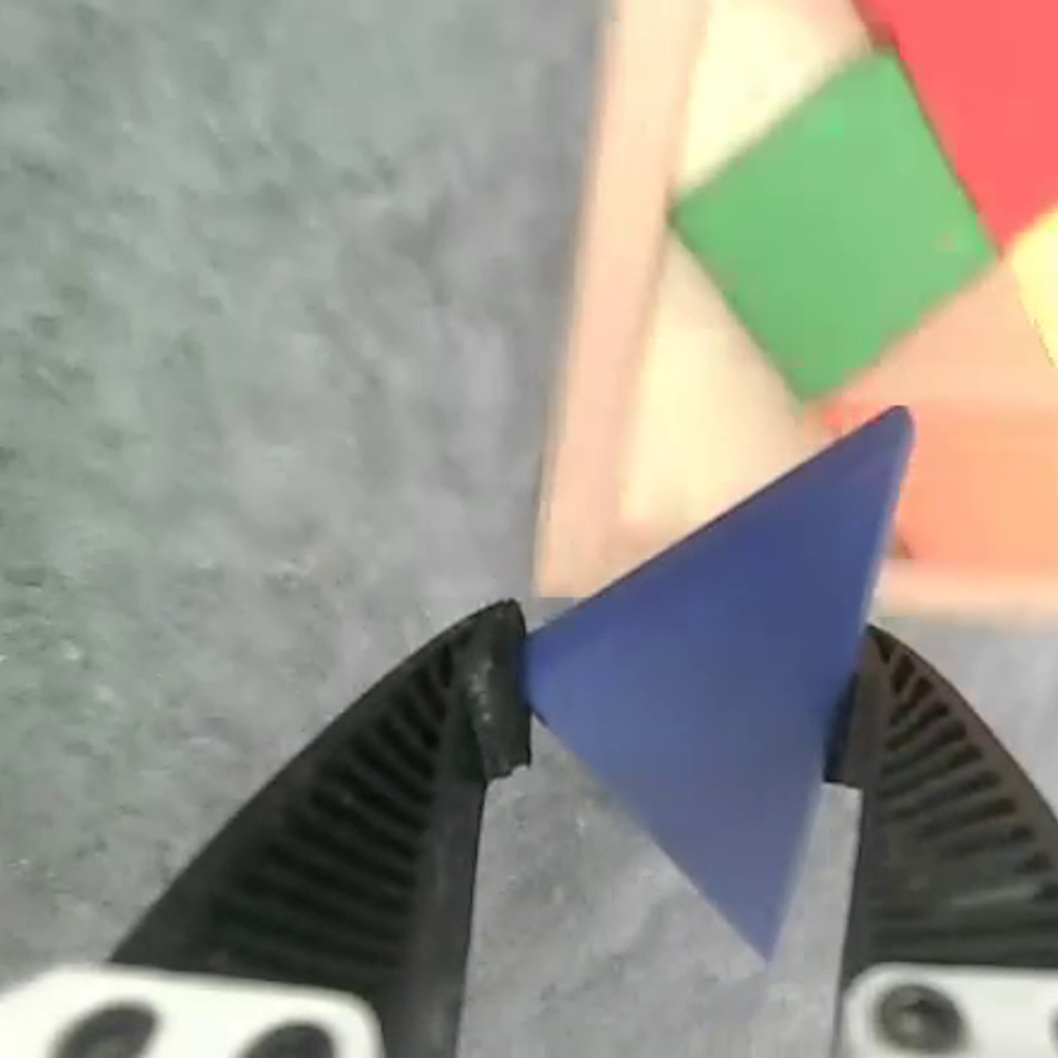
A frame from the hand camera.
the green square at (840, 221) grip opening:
37 millimetres
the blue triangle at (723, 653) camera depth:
120 millimetres
